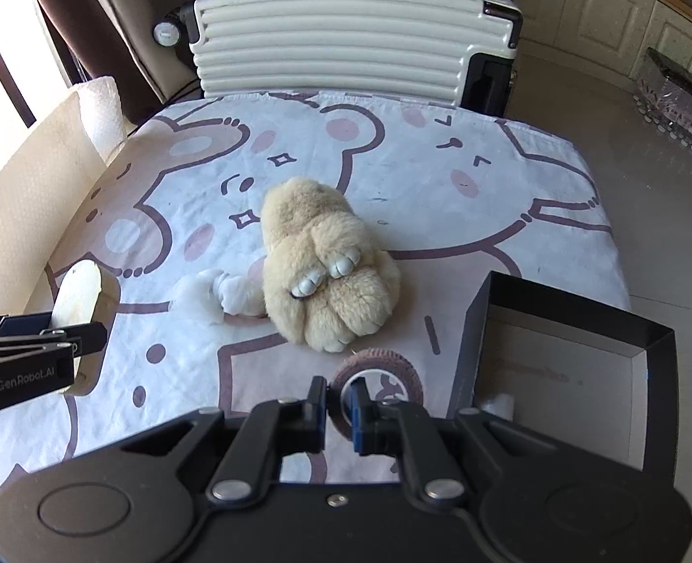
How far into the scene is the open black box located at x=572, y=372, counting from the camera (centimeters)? 27.8cm.
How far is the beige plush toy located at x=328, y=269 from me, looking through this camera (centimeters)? 27.4cm.
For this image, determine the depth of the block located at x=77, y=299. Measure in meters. 0.191m.
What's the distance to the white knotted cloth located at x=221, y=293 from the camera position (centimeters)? 29.6cm.
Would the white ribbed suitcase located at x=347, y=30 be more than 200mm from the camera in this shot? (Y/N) Y.
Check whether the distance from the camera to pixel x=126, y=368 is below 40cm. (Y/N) Y.
